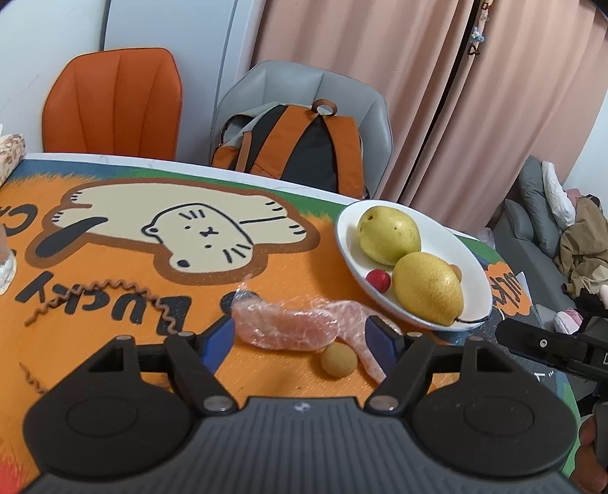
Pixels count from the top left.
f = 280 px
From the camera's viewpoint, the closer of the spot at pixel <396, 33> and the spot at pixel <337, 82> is the spot at pixel <337, 82>.
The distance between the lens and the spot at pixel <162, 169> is 14.4 inches.
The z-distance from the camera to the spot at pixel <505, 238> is 62.0 inches.
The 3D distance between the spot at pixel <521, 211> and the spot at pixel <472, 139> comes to 26.9 inches.
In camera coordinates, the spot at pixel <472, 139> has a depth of 52.2 inches.
